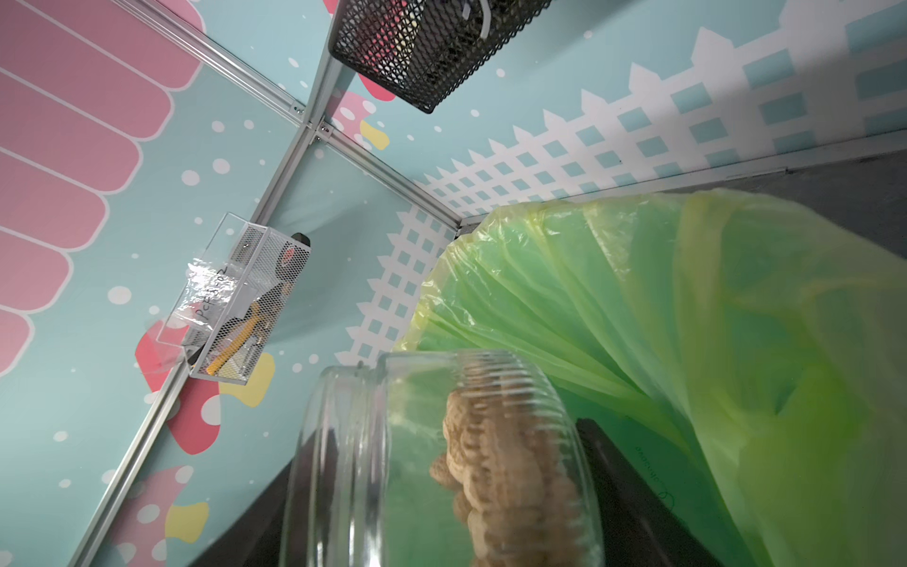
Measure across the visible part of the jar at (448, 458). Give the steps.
Physical size ≈ 6.7 cm
Edge pixels: (295, 458), (584, 458)
Size in pixels = 584 − 295 = 289 px
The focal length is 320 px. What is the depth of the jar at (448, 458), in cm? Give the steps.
Depth = focal length × physical size / size in pixels = 320 × 6.7 / 289 = 7.4 cm
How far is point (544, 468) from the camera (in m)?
0.070
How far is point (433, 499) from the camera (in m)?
0.067
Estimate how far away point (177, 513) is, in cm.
61.2
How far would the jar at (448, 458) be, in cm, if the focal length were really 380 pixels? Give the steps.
Depth = focal length × physical size / size in pixels = 380 × 6.7 / 289 = 8.8 cm
